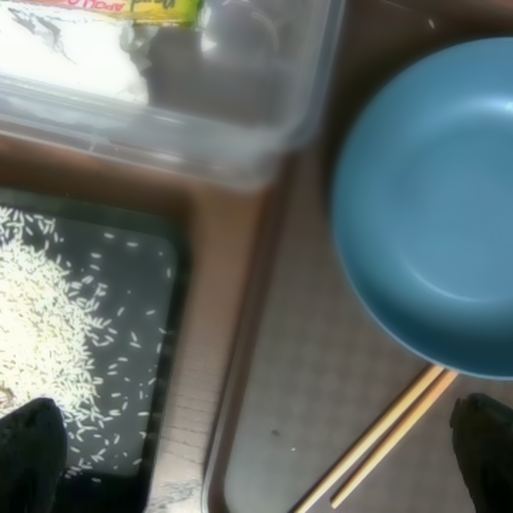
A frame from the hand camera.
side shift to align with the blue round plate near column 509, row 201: 178mm right
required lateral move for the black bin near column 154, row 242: left
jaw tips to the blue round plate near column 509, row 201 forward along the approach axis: 237mm
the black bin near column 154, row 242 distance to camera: 307mm
